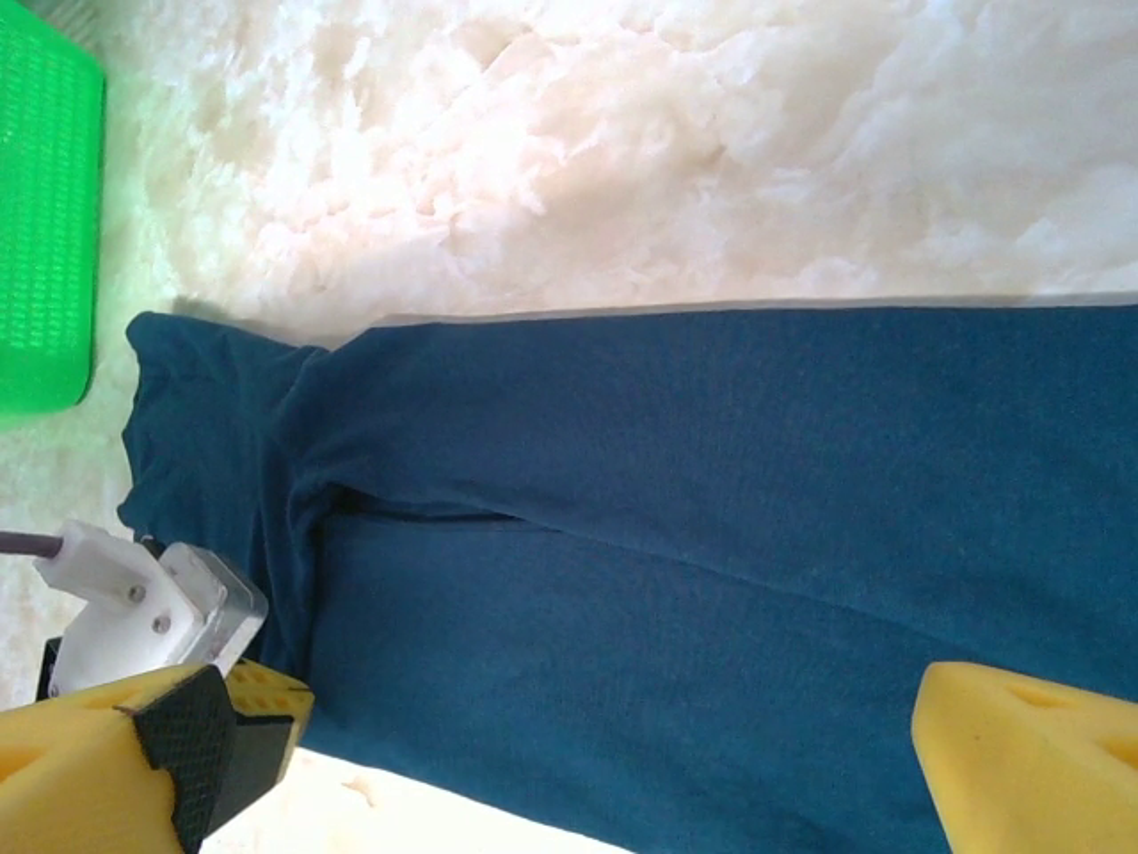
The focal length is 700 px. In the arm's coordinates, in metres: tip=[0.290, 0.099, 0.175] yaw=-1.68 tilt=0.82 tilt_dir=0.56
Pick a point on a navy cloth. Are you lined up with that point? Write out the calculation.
Navy cloth: at (617, 579)
Spot straight below the gripper: (849, 608)
Offset right in the picture ≈ -0.086 m
Offset up in the picture ≈ 0.009 m
Picture right, in the arm's axes = (cos(yaw), sin(yaw)) = (cos(-1.68), sin(-1.68)) = (-0.109, -0.994)
Picture up, in the arm's axes = (-sin(yaw), cos(yaw)) = (0.994, -0.109)
Move = offset right × picture right + offset up × picture up = -0.086 × (-0.109, -0.994) + 0.009 × (0.994, -0.109) = (0.018, 0.085) m
Goal = tip + move = (0.290, 0.099) + (0.018, 0.085) = (0.308, 0.184) m
Length of the move = √(0.018² + 0.085²) = 0.087 m
Lined up (within 0.02 m)? 0.087 ≥ 0.02, so no
